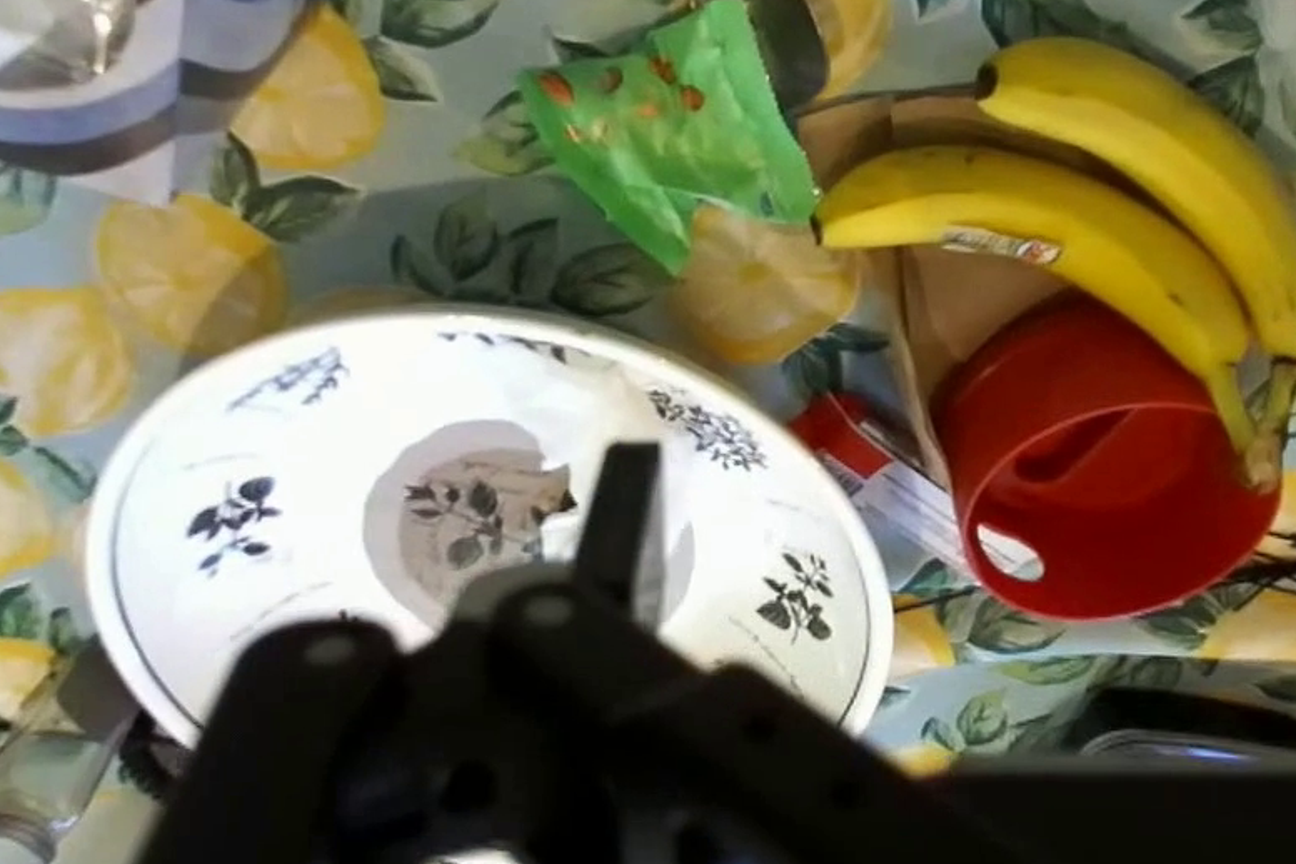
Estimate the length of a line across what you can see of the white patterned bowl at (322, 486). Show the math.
True size ≈ 29.7 cm
Edges: (86, 529), (858, 515)
Size in the image = √((858 − 86)² + (529 − 515)²) = 772 px
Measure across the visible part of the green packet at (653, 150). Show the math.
True size ≈ 7.5 cm
Edges: (575, 181), (776, 102)
Size in the image = √((776 − 575)² + (181 − 102)²) = 216 px
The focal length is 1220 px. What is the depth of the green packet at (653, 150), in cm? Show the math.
Depth = focal length × true size ÷ size in the image = 1220 × 7.5 ÷ 216 = 42.4 cm
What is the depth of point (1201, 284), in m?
0.432
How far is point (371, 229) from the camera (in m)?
0.479
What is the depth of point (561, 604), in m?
0.115
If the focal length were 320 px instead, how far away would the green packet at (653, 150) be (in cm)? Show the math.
Depth = focal length × true size ÷ size in the image = 320 × 7.5 ÷ 216 = 11.1 cm
